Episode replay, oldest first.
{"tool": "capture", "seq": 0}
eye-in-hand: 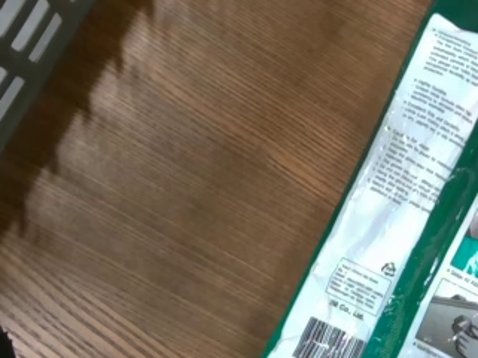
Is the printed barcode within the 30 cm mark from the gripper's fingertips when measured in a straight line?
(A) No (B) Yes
(B) Yes
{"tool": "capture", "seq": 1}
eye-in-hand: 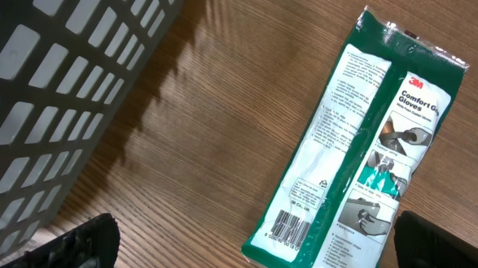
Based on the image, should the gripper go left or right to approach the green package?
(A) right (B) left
(A) right
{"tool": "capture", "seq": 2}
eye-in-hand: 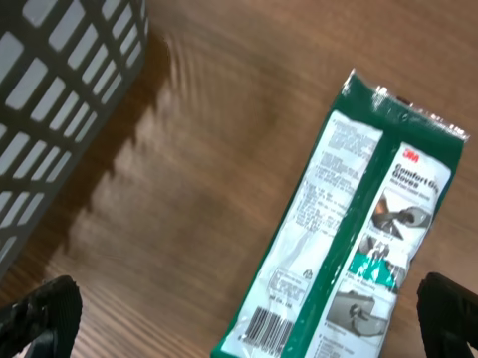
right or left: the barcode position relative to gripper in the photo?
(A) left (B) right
(B) right
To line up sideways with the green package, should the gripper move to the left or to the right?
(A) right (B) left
(A) right
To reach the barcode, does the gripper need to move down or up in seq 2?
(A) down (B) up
(A) down
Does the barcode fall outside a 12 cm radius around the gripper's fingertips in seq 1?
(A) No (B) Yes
(B) Yes
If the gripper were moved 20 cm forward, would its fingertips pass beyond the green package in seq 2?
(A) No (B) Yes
(B) Yes
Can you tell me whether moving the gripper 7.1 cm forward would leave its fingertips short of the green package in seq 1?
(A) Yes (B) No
(A) Yes
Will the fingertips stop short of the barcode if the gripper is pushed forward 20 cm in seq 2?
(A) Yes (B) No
(B) No
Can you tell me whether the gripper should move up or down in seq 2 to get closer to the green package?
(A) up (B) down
(B) down
